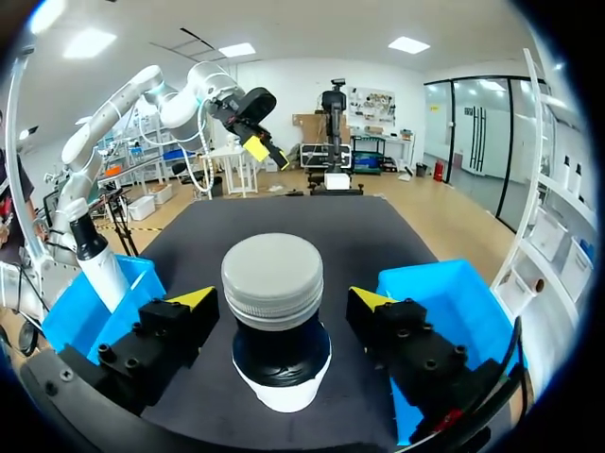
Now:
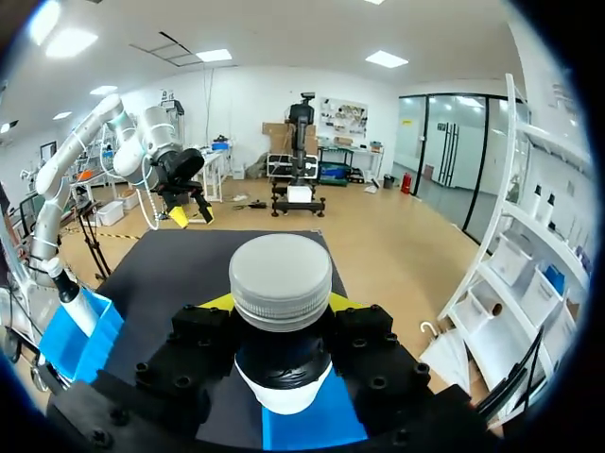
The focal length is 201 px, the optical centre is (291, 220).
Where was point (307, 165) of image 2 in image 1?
[342, 154]
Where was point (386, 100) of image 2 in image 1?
[411, 87]
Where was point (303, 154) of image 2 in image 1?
[339, 140]
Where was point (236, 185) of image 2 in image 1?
[270, 177]
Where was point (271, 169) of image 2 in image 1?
[305, 160]
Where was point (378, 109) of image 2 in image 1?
[405, 96]
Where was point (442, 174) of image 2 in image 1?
[473, 159]
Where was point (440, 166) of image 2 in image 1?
[471, 152]
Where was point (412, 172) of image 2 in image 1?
[442, 160]
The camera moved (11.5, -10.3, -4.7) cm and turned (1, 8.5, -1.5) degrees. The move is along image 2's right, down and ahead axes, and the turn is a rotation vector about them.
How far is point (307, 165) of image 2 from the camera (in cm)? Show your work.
In image 1: (342, 154)
Lens distortion: small
Corrected for the turn = (342, 154) rotated by (-1, -8.5, 1.5) degrees = (313, 160)
Shift in x = 313 - 307 = 6 px, too small to triangulate
Depth ≈ 345.9 cm
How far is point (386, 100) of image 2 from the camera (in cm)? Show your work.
In image 1: (411, 87)
Lens distortion: too large to triangulate
Depth ≈ 374.5 cm
